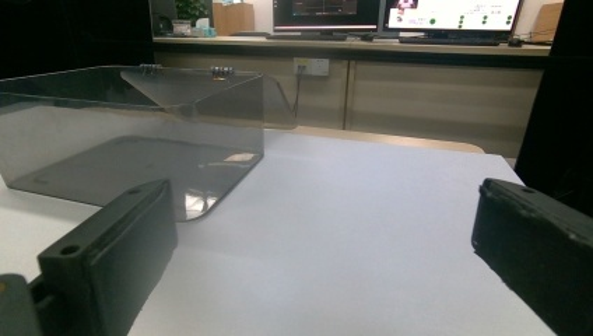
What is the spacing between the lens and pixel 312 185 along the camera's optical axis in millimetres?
309

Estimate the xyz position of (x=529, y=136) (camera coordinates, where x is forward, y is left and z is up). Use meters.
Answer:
(1.063, -0.823, 0.108)

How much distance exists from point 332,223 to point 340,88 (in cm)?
132.8

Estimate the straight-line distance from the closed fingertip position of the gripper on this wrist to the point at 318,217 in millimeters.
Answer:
152

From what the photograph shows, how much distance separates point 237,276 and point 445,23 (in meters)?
1.72

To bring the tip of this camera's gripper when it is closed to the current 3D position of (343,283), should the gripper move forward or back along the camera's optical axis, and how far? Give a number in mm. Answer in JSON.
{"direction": "forward", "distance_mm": 83}

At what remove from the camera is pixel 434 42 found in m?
1.41

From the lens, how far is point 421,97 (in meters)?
1.43

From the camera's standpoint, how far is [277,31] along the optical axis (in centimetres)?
180.8

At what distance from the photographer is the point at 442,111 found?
1.43m

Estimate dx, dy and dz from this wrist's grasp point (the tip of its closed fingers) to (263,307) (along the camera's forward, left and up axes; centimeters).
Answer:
(6.7, 2.8, -7.6)

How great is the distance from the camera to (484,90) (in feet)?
4.41

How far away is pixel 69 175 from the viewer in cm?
26.7

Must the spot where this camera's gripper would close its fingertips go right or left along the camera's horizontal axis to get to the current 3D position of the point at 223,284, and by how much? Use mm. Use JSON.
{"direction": "left", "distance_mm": 56}

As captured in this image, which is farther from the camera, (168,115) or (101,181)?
(101,181)

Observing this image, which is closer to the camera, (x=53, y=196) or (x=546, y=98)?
(x=53, y=196)

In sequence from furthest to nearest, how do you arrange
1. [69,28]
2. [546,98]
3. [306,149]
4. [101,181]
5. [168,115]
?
[69,28] > [546,98] > [306,149] > [101,181] > [168,115]

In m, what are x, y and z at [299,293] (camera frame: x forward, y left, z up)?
(0.189, -0.003, -0.078)

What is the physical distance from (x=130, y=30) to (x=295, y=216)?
138.8cm

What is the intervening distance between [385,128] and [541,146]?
64.5 centimetres

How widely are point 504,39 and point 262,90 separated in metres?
1.62

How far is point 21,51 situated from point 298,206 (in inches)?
61.52

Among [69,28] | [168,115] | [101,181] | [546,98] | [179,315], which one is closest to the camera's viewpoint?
[179,315]

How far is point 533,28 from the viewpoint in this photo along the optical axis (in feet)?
4.88

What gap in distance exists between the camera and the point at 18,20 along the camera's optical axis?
121.1cm

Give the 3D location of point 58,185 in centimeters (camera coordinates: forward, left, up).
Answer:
(27.7, 21.9, -1.7)

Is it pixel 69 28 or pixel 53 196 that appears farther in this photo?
pixel 69 28
